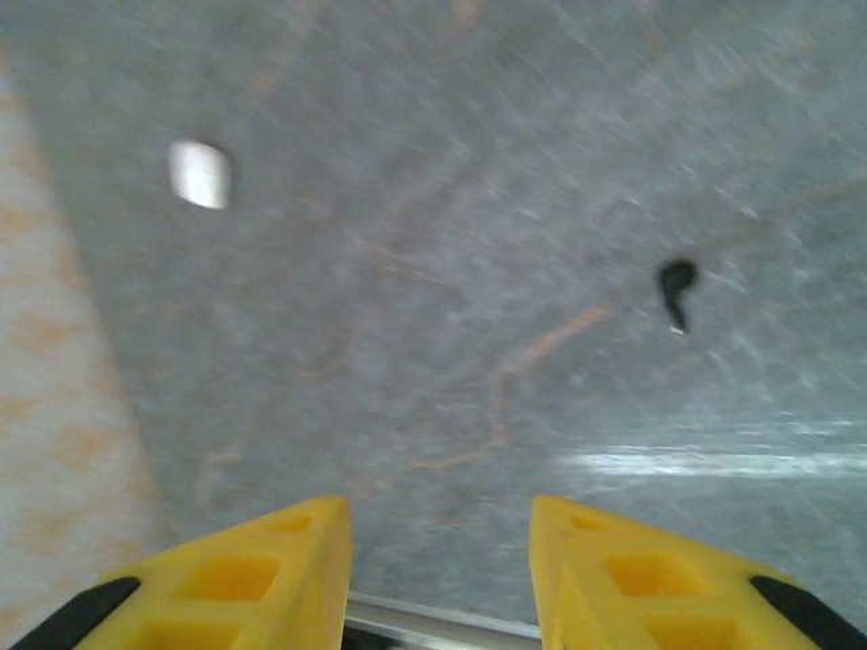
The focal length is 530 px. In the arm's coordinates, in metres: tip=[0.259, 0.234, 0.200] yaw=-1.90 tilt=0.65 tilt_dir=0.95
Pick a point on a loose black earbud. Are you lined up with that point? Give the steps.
Loose black earbud: pixel (673, 287)
Going straight down, the gripper lands at: (683, 304)
Offset right in the picture ≈ -0.005 m
Offset up in the picture ≈ 0.008 m
Picture right, in the arm's axes = (cos(yaw), sin(yaw)) = (cos(-1.90), sin(-1.90)) = (-0.323, -0.946)
Picture up, in the arm's axes = (-sin(yaw), cos(yaw)) = (0.946, -0.323)
Move = offset right × picture right + offset up × picture up = -0.005 × (-0.323, -0.946) + 0.008 × (0.946, -0.323) = (0.009, 0.002) m
Target = tip + move = (0.259, 0.234) + (0.009, 0.002) = (0.268, 0.236) m
Length of the move = √(0.009² + 0.002²) = 0.009 m
Lined up (within 0.02 m)? 0.009 < 0.02, so yes
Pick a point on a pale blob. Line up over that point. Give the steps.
Pale blob: pixel (201, 174)
Going straight down, the gripper lands at: (683, 304)
Offset right in the picture ≈ -0.335 m
Offset up in the picture ≈ 0.058 m
Picture right, in the arm's axes = (cos(yaw), sin(yaw)) = (cos(-1.90), sin(-1.90)) = (-0.323, -0.946)
Picture up, in the arm's axes = (-sin(yaw), cos(yaw)) = (0.946, -0.323)
Move = offset right × picture right + offset up × picture up = -0.335 × (-0.323, -0.946) + 0.058 × (0.946, -0.323) = (0.163, 0.298) m
Target = tip + move = (0.259, 0.234) + (0.163, 0.298) = (0.422, 0.532) m
Length of the move = √(0.163² + 0.298²) = 0.340 m
Lined up to begin with (within 0.02 m)? 0.340 ≥ 0.02, so no
